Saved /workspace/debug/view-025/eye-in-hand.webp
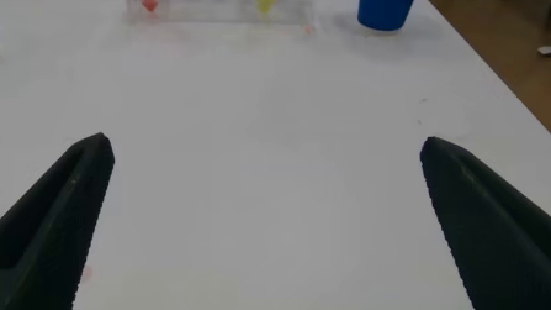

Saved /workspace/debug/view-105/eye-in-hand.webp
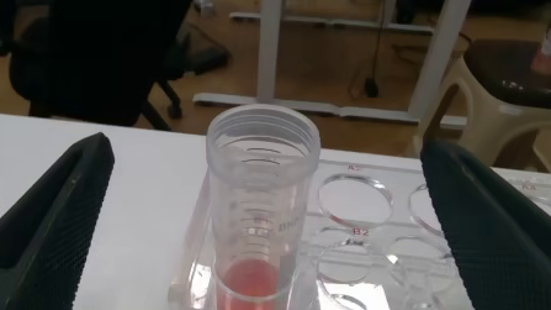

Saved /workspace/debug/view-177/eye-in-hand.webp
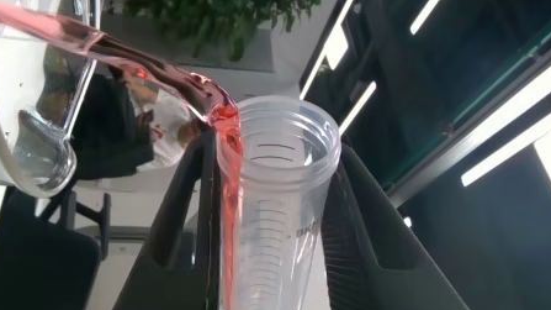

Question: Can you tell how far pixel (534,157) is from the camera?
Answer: 3385 mm

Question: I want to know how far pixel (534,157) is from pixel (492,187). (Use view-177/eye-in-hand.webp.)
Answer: 455 mm

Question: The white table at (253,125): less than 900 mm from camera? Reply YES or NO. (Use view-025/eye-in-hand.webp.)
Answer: YES

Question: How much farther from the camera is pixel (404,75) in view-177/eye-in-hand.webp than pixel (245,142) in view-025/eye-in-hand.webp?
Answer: 4220 mm

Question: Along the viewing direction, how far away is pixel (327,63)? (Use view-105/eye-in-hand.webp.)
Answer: 2000 mm

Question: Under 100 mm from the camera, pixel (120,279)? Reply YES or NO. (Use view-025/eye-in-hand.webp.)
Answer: NO

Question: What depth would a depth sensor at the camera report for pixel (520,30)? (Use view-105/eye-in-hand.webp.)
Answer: 2493 mm

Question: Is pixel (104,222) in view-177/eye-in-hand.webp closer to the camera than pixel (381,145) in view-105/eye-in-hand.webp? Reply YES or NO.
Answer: YES

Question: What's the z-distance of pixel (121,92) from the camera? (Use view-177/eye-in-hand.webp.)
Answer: 2042 mm

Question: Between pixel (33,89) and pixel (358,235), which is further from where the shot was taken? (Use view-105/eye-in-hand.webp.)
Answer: pixel (33,89)

